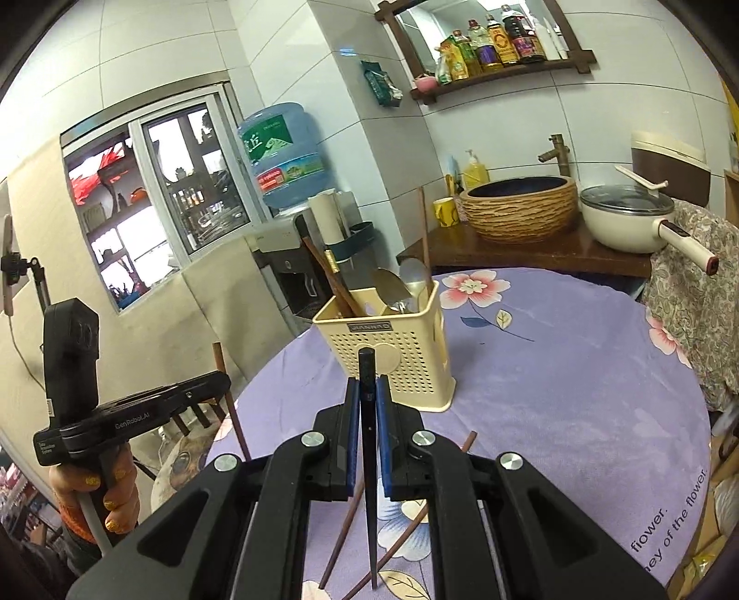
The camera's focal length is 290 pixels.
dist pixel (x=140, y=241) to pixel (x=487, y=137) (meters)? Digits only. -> 1.457
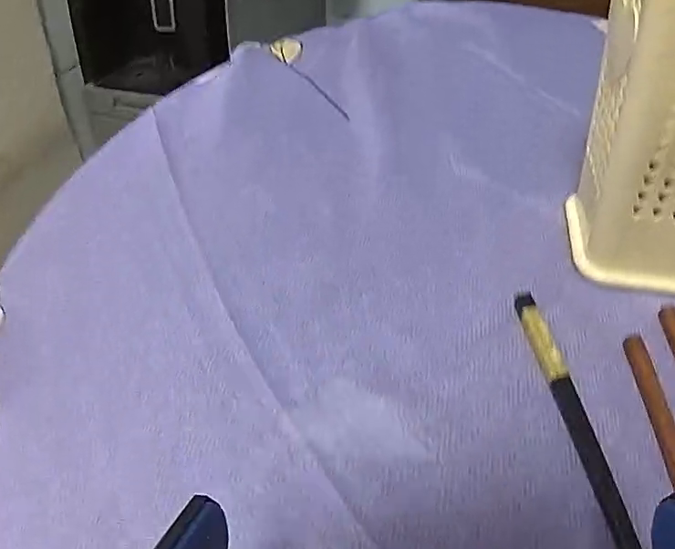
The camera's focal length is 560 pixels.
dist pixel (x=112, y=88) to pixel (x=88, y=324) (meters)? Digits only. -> 0.729
